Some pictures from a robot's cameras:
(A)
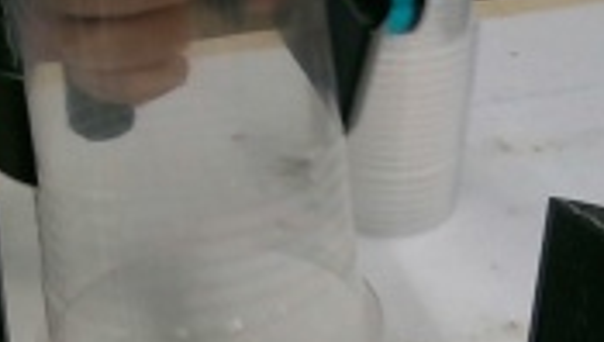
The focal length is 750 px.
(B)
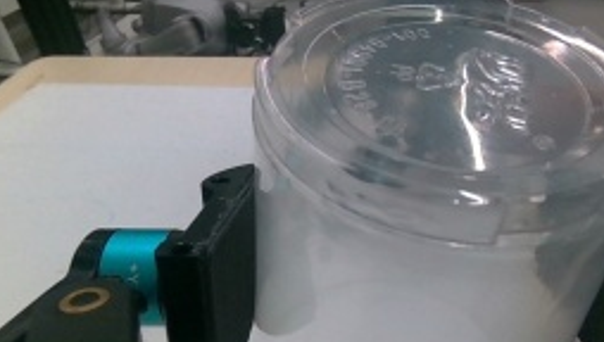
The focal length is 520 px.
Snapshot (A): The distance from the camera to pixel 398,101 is 32.7 centimetres.
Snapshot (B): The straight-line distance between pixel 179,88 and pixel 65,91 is 12.8 centimetres.
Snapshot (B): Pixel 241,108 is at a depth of 53.5 centimetres.
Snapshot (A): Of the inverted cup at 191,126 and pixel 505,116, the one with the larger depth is pixel 505,116.
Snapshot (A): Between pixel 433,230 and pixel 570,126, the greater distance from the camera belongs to pixel 570,126.
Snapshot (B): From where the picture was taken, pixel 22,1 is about 131.4 centimetres away.
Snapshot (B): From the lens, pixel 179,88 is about 58.1 centimetres away.
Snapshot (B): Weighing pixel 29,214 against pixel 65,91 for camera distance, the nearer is pixel 29,214.
